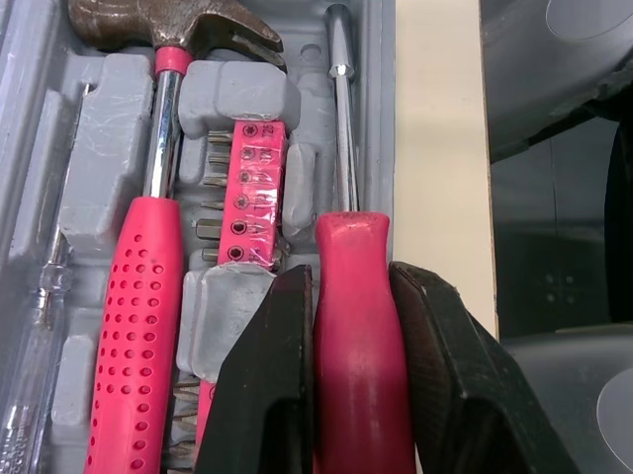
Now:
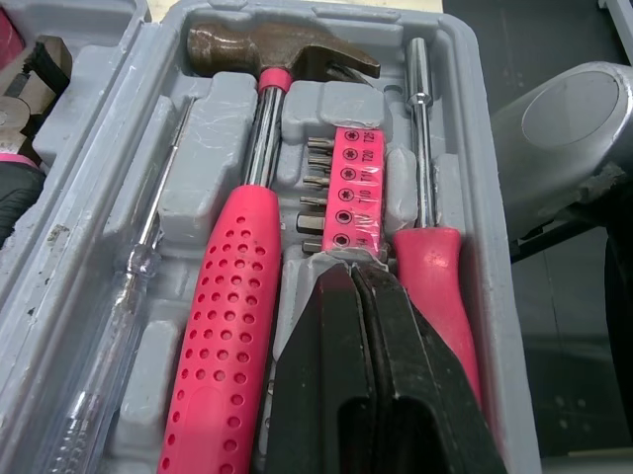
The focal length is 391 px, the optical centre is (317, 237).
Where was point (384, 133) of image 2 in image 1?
[285, 123]
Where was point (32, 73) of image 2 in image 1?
out of view
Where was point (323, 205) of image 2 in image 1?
[222, 211]
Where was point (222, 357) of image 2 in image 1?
[127, 374]
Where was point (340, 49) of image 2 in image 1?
[240, 15]
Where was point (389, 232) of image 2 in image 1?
[288, 236]
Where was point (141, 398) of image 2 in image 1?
[68, 402]
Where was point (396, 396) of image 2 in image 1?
on the gripper
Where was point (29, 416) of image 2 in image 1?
out of view
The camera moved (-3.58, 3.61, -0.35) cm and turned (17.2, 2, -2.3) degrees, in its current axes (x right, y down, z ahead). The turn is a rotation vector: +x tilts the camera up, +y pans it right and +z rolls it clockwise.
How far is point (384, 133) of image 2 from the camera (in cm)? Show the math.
In image 1: (285, 123)
Lens distortion: small
Without the rotation = (285, 123) rotated by (-17.2, -2, 2.3) degrees = (275, 242)
Shift in x = 275 - 384 = -109 px
Pixels from centre = 275 - 317 = -42 px
Depth = (focal length · move right - pixels from centre · move ahead) / shift = (391 · (-3.58) - (-42) · (-0.35)) / (-109) = (-1399.78 - 14.7) / (-109) = -1414.48 / (-109) = 13.0 cm
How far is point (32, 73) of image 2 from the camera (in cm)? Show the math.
In image 1: out of view, so can't triangulate
Depth ≈ 13.2 cm
